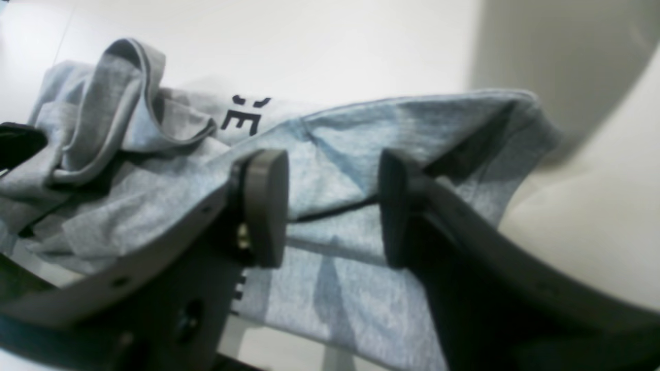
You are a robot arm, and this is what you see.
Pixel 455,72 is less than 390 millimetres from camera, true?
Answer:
yep
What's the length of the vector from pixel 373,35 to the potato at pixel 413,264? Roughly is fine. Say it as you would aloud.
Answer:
can't see any potato
